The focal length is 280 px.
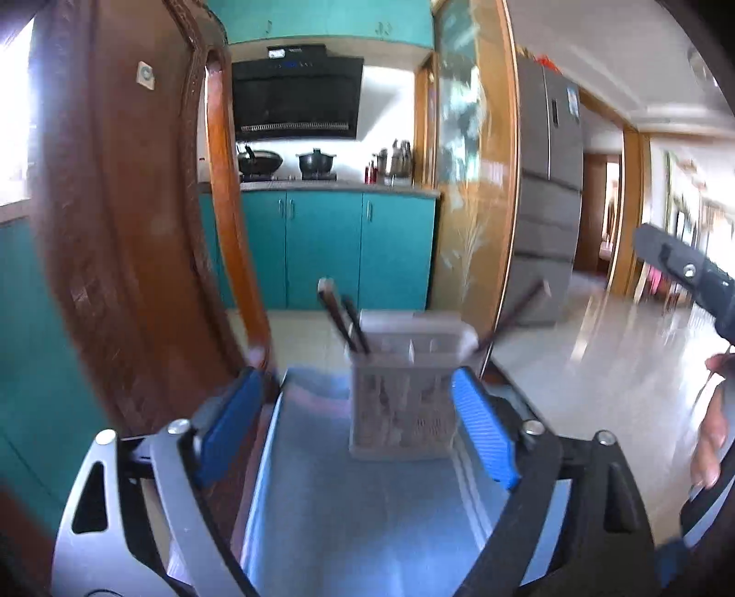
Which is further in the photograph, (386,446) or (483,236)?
(483,236)

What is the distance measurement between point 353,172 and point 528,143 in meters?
1.192

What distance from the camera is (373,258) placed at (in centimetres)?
157.7

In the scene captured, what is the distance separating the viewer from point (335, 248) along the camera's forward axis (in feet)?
5.059

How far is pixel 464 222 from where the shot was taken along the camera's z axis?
121.0cm

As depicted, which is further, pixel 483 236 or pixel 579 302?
pixel 579 302

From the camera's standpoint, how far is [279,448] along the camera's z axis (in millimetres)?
287

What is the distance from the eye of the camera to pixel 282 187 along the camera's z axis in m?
1.400

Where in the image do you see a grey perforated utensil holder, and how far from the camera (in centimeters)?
[404,391], 27.3 centimeters

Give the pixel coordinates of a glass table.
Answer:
(349,528)

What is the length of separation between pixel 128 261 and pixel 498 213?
1067 millimetres

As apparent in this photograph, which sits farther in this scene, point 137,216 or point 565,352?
point 565,352

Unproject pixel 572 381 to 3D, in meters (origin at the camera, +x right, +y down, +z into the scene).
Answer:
(1.110, 0.438, 1.082)

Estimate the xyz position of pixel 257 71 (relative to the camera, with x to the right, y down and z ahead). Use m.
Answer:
(-0.617, -1.403, 1.274)

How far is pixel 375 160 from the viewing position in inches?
70.25

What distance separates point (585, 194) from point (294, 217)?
453.8 centimetres

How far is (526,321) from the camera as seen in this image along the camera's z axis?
63.72 inches

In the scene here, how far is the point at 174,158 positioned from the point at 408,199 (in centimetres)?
143.5

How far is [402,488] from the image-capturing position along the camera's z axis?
26.0cm
